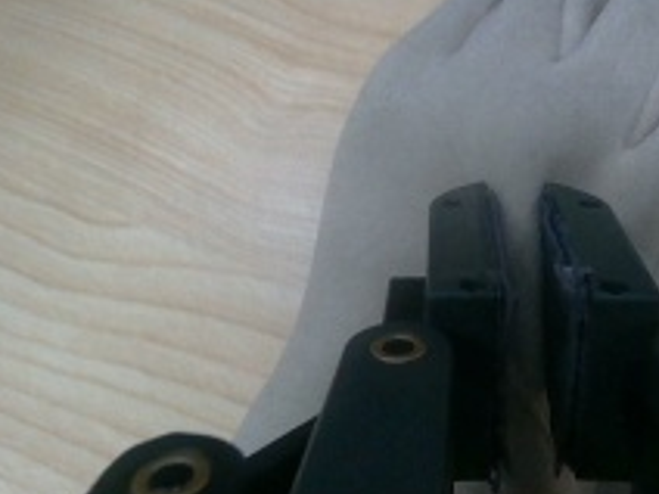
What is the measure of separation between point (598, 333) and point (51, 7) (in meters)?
0.217

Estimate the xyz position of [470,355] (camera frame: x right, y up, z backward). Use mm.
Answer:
(16, -12, -74)

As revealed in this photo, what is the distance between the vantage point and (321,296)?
0.343 feet

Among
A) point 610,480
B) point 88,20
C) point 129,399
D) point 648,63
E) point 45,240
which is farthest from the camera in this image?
point 88,20

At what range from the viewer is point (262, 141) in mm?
188

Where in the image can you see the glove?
[567,60]

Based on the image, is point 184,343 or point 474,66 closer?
point 474,66

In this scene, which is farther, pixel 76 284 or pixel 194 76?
pixel 194 76

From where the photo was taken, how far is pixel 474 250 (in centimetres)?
8.1

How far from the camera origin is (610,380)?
0.072 meters

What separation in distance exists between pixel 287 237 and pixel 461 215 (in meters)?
0.088

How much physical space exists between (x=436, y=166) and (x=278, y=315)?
0.074 meters

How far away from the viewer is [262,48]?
0.671ft

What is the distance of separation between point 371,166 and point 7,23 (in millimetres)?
175

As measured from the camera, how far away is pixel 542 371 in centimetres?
8.6

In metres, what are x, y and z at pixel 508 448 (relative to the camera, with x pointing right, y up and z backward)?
(0.022, -0.025, -0.081)

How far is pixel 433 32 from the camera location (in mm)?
124

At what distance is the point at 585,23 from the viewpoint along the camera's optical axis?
11.2 centimetres
